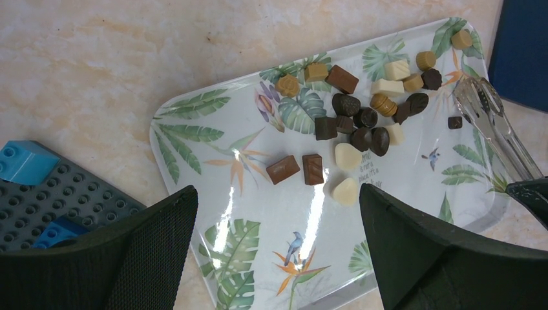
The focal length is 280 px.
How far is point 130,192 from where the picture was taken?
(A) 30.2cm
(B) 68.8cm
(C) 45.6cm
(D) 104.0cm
(A) 30.2cm
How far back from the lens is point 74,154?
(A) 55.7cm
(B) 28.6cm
(B) 28.6cm
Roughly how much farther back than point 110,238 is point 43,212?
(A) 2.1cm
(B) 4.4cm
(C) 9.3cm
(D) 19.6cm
(D) 19.6cm
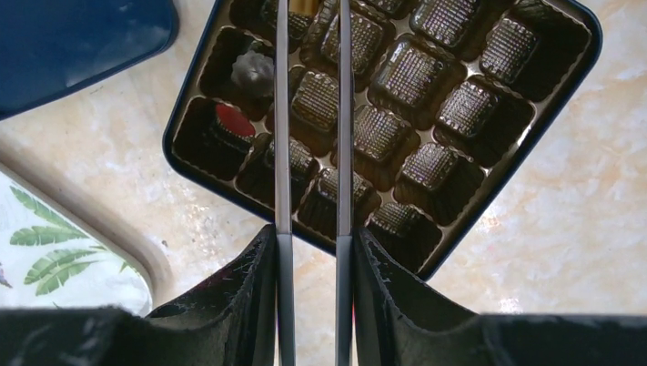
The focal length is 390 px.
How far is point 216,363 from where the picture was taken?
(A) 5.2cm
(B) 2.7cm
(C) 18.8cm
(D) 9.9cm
(A) 5.2cm
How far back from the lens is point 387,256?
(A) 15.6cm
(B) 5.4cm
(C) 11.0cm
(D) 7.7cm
(C) 11.0cm
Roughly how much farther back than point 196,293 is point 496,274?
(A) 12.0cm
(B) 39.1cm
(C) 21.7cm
(C) 21.7cm
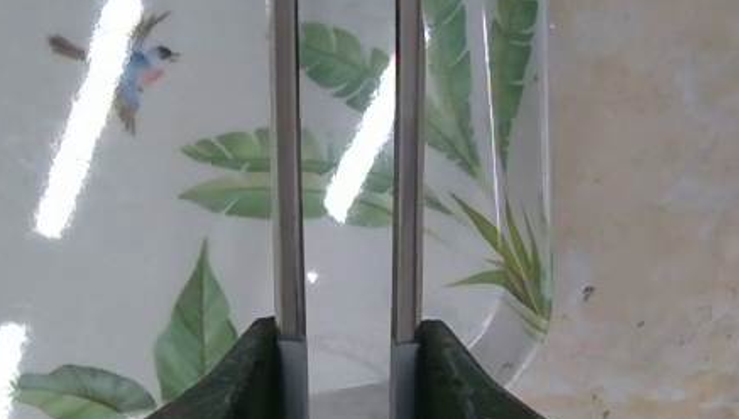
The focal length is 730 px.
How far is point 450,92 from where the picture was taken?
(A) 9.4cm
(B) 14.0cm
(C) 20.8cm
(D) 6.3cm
(C) 20.8cm
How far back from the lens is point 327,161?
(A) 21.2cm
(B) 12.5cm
(A) 21.2cm
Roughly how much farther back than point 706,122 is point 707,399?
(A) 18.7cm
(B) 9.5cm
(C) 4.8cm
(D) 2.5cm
(C) 4.8cm
